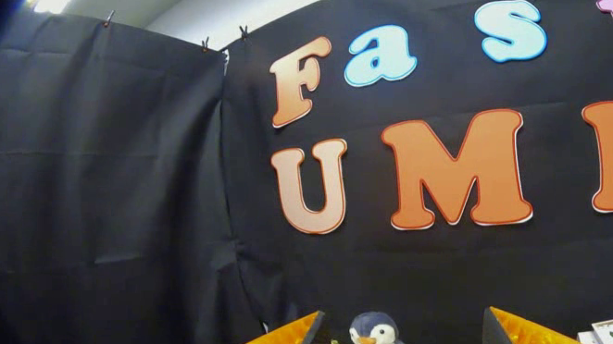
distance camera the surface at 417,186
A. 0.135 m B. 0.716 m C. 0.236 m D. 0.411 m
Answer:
B
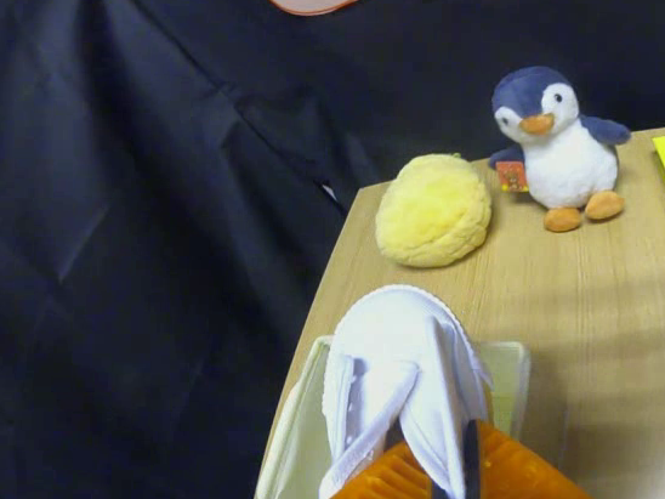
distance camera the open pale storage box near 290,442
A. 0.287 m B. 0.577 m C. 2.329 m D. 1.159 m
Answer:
A
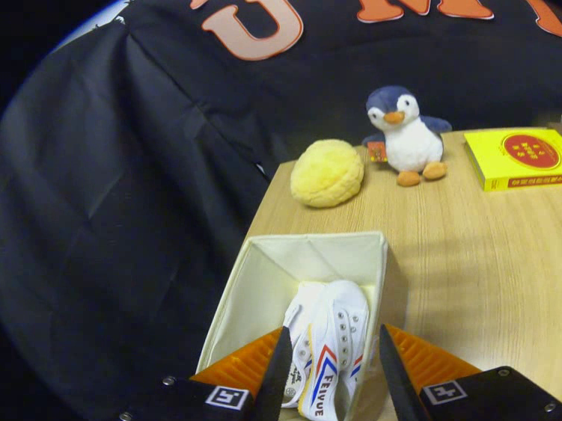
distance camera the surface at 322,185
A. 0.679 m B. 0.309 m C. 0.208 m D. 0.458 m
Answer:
D
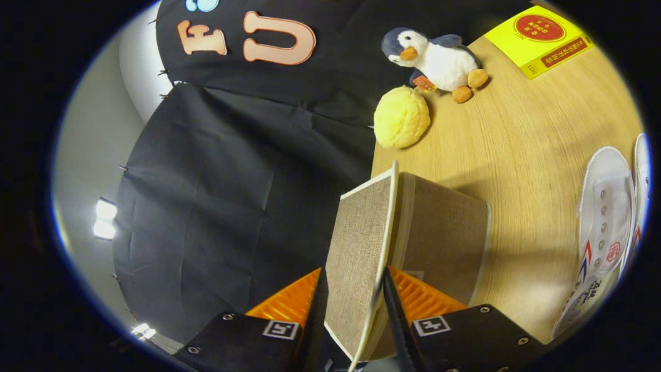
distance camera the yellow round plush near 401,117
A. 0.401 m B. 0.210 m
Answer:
A
